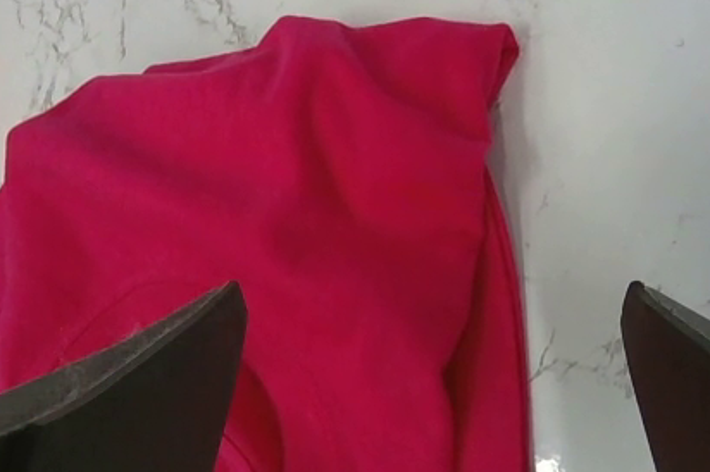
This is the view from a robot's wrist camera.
Along the line the hand is pointing, how far ahead of the fingertips does the cloth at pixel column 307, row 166 lie?
7.7 centimetres
Operator check: the cloth left or right of TCP?
left
